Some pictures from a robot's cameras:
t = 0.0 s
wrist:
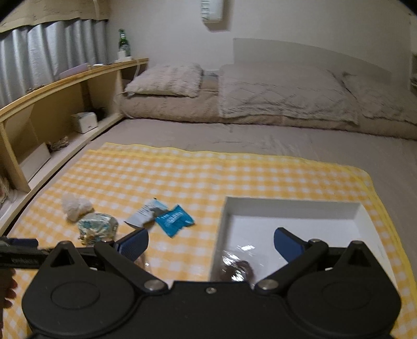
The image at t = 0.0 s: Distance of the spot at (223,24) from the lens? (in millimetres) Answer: 890
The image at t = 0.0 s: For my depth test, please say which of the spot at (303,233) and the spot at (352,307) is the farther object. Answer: spot at (303,233)
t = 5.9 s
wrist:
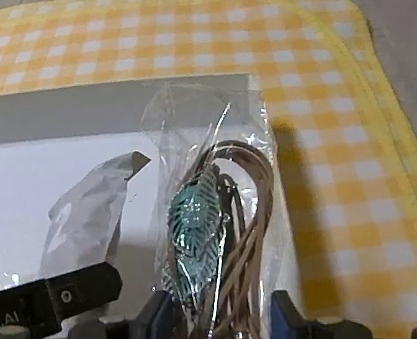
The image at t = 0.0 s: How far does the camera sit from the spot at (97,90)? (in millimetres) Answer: 891
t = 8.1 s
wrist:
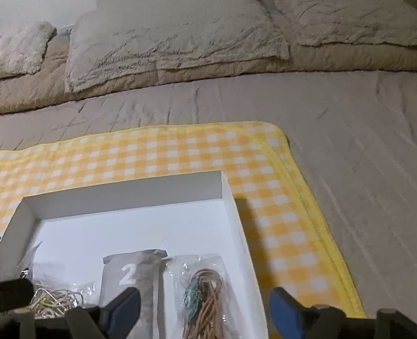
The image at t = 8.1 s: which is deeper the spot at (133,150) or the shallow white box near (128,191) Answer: spot at (133,150)
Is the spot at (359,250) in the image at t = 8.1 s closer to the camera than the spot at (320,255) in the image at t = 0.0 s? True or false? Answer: False.
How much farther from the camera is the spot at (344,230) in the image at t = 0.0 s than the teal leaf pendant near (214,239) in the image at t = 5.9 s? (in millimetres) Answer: 208
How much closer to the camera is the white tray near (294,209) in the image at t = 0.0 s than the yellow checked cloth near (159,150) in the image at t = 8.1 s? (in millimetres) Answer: 200
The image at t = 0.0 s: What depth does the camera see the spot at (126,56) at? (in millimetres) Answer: 950
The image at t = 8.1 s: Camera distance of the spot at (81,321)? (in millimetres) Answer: 77
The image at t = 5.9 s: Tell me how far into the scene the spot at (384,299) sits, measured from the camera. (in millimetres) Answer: 266
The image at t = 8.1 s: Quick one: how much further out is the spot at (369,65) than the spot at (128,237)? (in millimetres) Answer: 533
